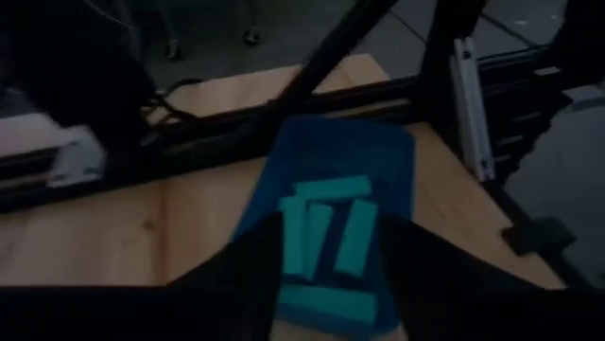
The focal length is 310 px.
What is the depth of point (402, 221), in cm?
9.6
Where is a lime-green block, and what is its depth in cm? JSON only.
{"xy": [350, 304], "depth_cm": 23.0}
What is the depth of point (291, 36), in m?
2.207
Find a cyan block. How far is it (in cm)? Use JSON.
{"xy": [350, 265], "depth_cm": 24.1}
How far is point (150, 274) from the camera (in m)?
0.276
